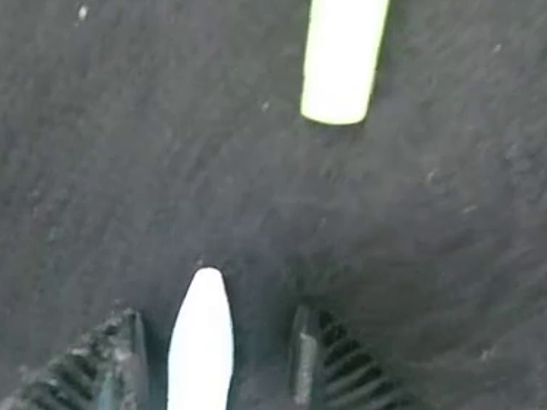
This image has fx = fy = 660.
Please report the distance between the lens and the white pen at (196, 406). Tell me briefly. Somewhere near 117 mm.
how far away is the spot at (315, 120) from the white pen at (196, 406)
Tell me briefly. Approximately 55 mm.
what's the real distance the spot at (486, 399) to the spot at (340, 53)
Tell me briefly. Somewhere around 72 mm.
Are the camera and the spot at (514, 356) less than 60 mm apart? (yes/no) no
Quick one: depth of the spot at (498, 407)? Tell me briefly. 129 mm from the camera.
